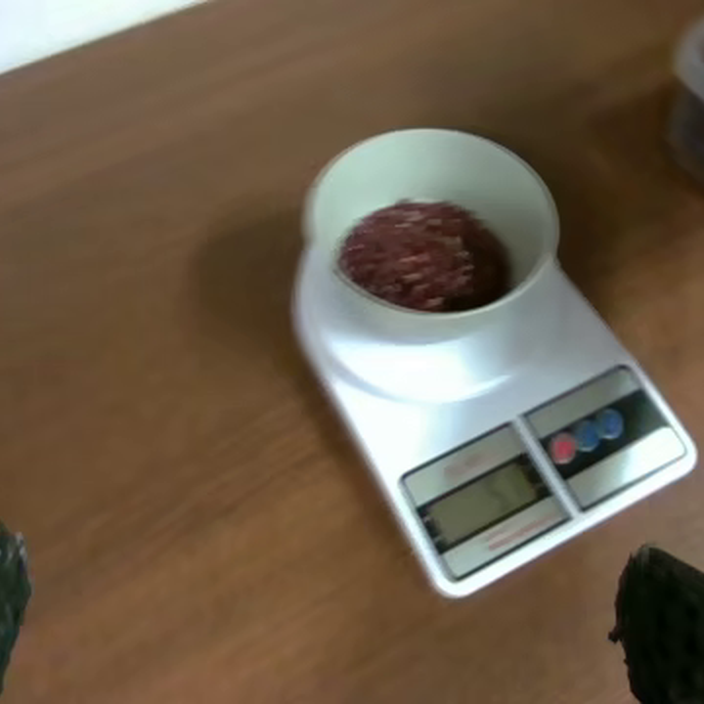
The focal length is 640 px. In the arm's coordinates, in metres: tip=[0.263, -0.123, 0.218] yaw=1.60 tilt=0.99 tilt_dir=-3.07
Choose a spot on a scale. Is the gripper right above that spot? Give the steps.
Scale: at (517, 431)
Going straight down, the gripper lands at: (356, 677)
Error right in the picture ≈ 0.083 m
Error up in the picture ≈ 0.113 m
Picture right, in the arm's axes = (cos(yaw), sin(yaw)) = (cos(1.60), sin(1.60)) = (-0.029, 1.000)
Picture up, in the arm's axes = (-sin(yaw), cos(yaw)) = (-1.000, -0.029)
Move = error right * picture right + error up * picture up = 0.083 * (-0.029, 1.000) + 0.113 * (-1.000, -0.029) = (-0.115, 0.080) m
Target = tip + move = (0.263, -0.123) + (-0.115, 0.080) = (0.148, -0.043) m
Length of the move = sqrt((-0.115)^2 + 0.080^2) = 0.140 m
Lined up (within 0.02 m)? 0.140 >= 0.02, so no
